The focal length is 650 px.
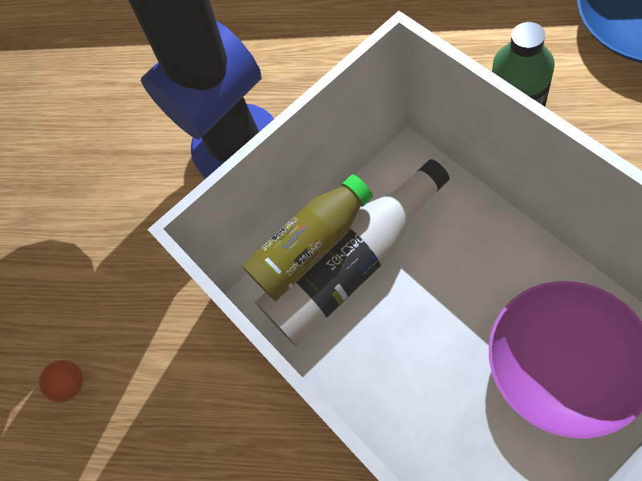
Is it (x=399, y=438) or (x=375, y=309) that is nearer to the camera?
(x=399, y=438)

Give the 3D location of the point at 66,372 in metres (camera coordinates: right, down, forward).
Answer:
(-0.254, 0.132, 0.651)

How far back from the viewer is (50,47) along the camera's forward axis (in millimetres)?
895

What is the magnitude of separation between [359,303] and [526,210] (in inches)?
7.64

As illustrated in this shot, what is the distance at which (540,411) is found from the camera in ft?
1.911

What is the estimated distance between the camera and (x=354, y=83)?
60.6cm

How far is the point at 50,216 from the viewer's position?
77.9 centimetres

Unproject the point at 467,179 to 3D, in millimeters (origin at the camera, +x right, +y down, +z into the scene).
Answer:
(157, -66, 702)

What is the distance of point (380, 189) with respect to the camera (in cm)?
71.5

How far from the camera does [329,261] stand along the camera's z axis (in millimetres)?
624

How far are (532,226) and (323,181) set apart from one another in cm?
21.9

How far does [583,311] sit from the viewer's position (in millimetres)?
611

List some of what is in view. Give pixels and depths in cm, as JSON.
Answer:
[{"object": "bowl", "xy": [569, 359], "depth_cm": 60.4}, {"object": "ball", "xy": [61, 381], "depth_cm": 64.6}, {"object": "bottle", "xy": [306, 237], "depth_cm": 59.3}]

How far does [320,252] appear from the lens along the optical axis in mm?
602

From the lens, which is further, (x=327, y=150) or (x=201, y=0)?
(x=327, y=150)

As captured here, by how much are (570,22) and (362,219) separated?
36.8 centimetres

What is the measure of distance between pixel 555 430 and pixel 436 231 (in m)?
0.229
